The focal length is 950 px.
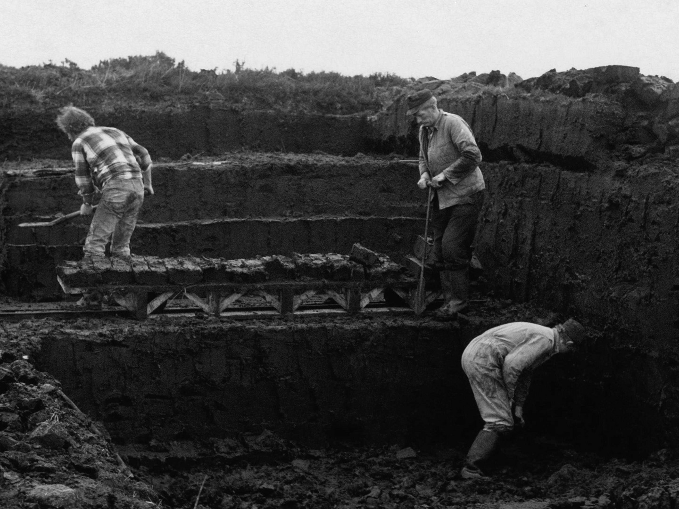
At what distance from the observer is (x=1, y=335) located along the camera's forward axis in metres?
7.86

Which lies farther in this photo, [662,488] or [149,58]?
[149,58]

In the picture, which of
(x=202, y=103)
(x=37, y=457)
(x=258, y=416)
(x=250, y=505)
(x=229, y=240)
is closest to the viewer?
(x=37, y=457)

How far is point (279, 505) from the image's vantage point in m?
7.30

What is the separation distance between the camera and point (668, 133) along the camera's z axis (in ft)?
27.4

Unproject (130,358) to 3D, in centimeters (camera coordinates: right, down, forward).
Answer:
(-180, 89, 821)

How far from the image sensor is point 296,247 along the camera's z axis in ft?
38.4

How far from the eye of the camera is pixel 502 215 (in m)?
9.99

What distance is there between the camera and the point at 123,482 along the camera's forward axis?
225 inches

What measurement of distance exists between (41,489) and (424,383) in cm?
458

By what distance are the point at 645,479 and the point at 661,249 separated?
1917 mm

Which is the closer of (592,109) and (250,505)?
(250,505)

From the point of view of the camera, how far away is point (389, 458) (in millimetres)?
8518

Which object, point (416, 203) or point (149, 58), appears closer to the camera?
point (416, 203)

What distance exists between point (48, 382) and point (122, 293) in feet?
5.34

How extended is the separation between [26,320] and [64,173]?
367cm

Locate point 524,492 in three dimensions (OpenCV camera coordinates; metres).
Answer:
(1.42, 1.84, 7.32)

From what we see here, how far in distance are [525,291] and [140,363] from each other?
385cm

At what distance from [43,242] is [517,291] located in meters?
5.37

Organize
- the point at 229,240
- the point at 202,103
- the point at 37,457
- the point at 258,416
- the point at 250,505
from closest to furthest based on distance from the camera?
the point at 37,457 → the point at 250,505 → the point at 258,416 → the point at 229,240 → the point at 202,103

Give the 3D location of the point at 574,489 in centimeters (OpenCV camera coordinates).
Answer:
(178, 178, 718)

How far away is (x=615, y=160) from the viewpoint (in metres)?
8.64

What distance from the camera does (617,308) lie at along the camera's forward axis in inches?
321
